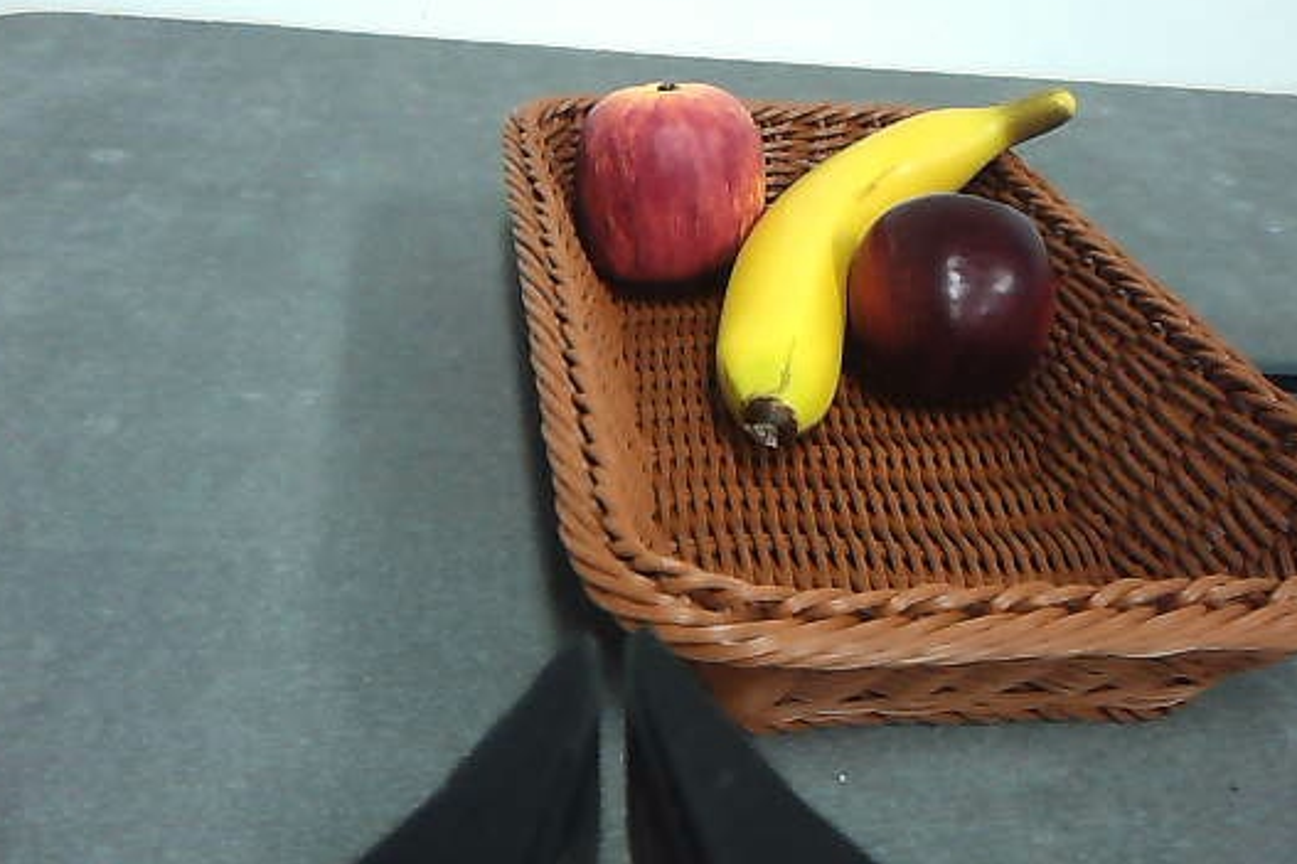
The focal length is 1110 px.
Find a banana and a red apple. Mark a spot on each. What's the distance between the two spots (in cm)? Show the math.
Banana: pixel (783, 308), depth ~ 33.7 cm
Red apple: pixel (670, 198), depth ~ 37.7 cm
Offset across the image ~ 5.2 cm
Depth offset = 37.7 - 33.7 = 4.0 cm
Total distance = sqrt(offset across the image**2 + depth offset**2) = sqrt(5.2**2 + 4.0**2) = 6.6 cm
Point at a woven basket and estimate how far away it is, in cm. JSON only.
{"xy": [1133, 530], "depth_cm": 31.1}
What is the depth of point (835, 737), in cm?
26.3
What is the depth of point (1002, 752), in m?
0.26
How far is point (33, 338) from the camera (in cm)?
37.2
